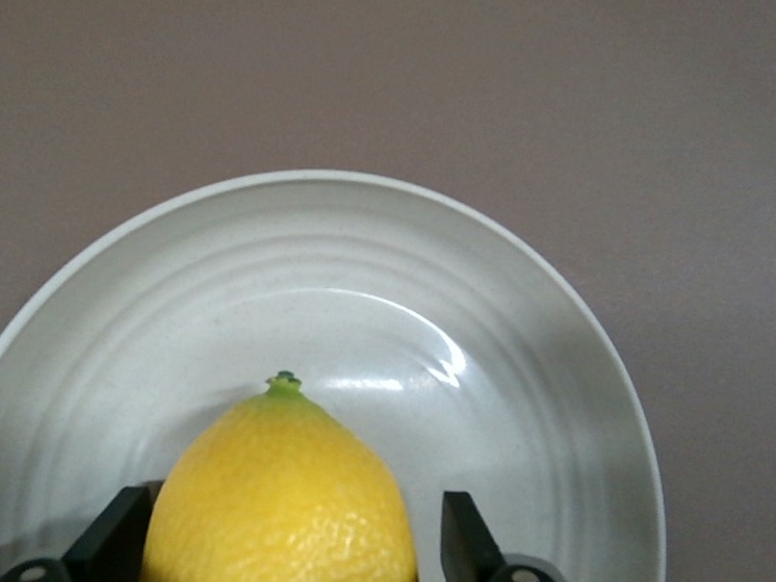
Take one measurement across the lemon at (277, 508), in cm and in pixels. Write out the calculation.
Actual span ~ 5.4 cm
Edges: (153, 508), (405, 508)
Apparent span = 405 - 153 = 252 px
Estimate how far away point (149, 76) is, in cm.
17.2
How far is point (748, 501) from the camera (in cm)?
20.2
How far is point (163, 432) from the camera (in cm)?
15.0
